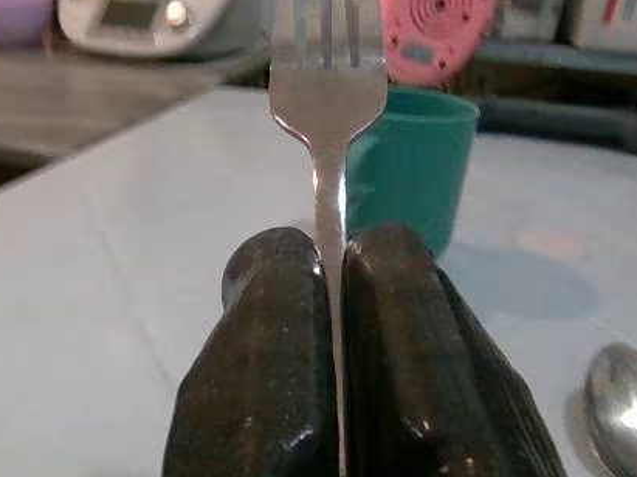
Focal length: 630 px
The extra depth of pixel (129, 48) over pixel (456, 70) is 16.6cm.
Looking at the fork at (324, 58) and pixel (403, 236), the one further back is the fork at (324, 58).
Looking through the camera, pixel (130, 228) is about 37.3cm away.
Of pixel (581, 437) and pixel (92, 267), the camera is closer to pixel (581, 437).
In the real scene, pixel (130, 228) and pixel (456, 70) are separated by 45.0cm, point to point.
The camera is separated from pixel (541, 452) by 6.2cm.
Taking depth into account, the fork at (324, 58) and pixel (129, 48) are 81.4cm apart.
